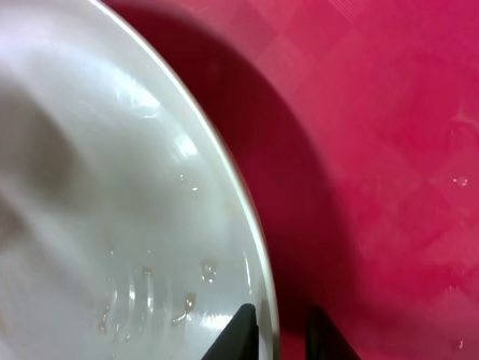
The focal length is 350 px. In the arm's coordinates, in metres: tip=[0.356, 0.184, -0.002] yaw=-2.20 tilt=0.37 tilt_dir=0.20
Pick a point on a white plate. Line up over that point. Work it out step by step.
White plate: pixel (99, 225)
Going straight down, the gripper lands at: (280, 320)
Offset right in the picture: about -0.060 m
Offset up in the picture: about 0.022 m
Picture right, in the arm's axes = (cos(yaw), sin(yaw)) = (cos(-2.20), sin(-2.20)) = (-0.589, -0.808)
Picture up, in the arm's axes = (-sin(yaw), cos(yaw)) = (0.808, -0.589)
Move = offset right * picture right + offset up * picture up = -0.060 * (-0.589, -0.808) + 0.022 * (0.808, -0.589) = (0.053, 0.036) m
New position = tip + move = (0.356, 0.184) + (0.053, 0.036) = (0.409, 0.220) m
Distance to move = sqrt(0.053^2 + 0.036^2) = 0.064 m
Lined up already (within 0.02 m)? 0.064 >= 0.02, so no
